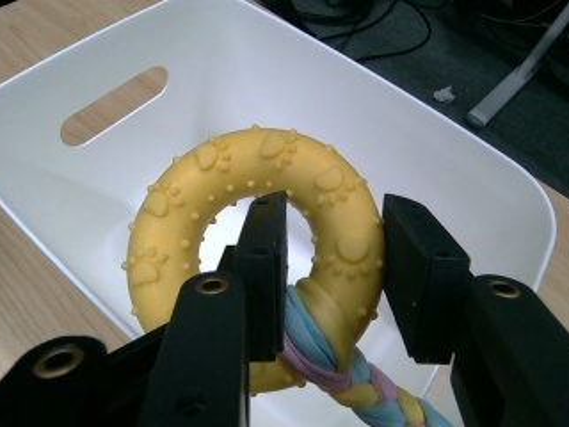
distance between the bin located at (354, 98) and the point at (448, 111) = 123 cm
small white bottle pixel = Not visible
